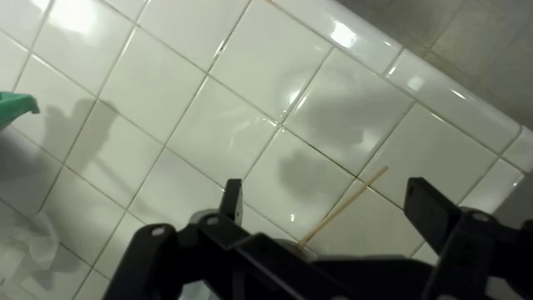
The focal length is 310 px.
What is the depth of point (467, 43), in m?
1.15
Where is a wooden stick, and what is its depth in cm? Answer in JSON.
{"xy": [335, 211], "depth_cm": 37.6}
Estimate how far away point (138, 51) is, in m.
0.39
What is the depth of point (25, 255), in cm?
44.8
